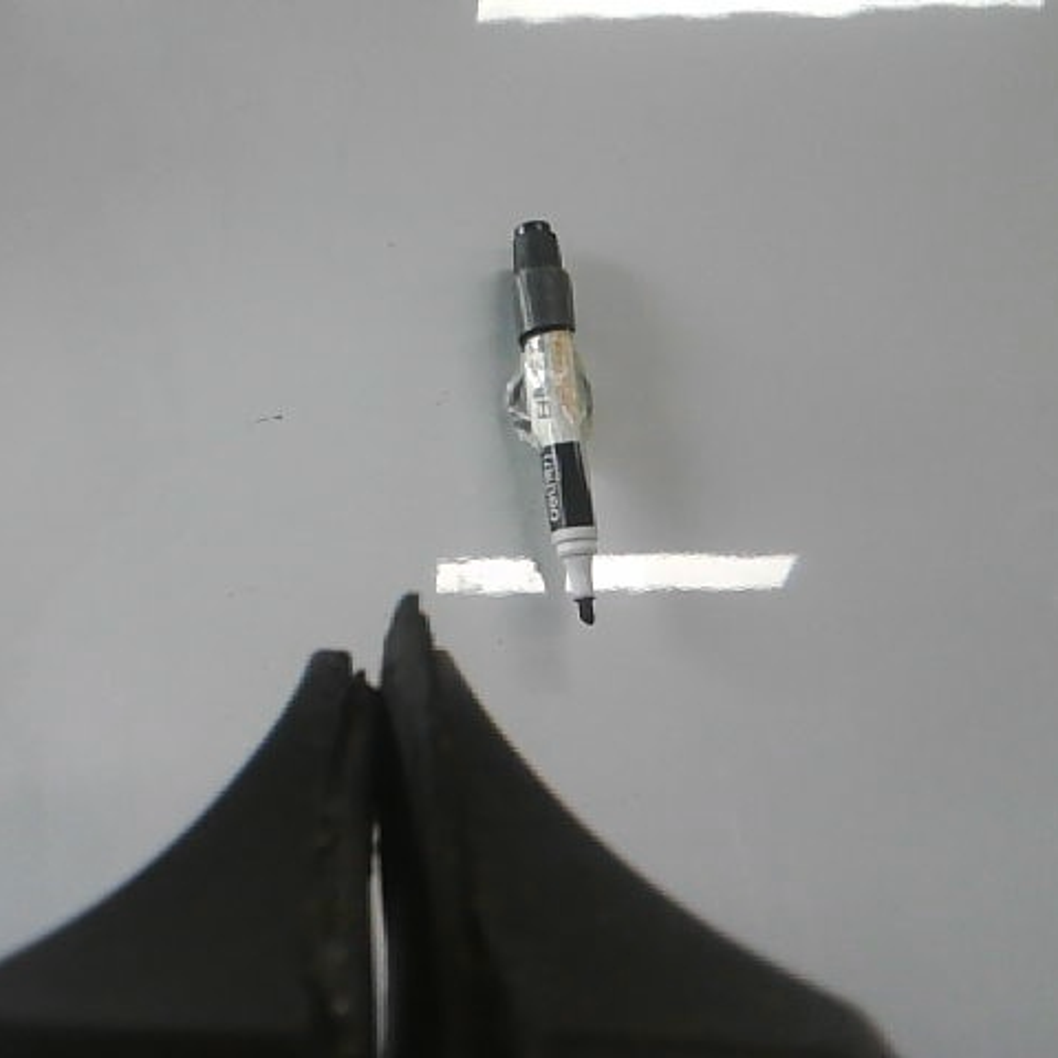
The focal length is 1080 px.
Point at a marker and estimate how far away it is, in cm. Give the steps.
Location: (547, 395)
Edges: (540, 220), (556, 548)
Size in pixels = sqrt((556 - 540)**2 + (548 - 220)**2) = 328 px
Real size ~ 11.2 cm
Distance = focal length * real size / size in pixels = 1080 * 11.2 / 328 = 36.9 cm
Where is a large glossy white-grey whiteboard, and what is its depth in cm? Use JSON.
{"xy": [98, 351], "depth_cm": 38.1}
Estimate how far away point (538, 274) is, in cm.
36.3
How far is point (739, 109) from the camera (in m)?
0.400
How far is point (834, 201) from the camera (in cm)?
39.4
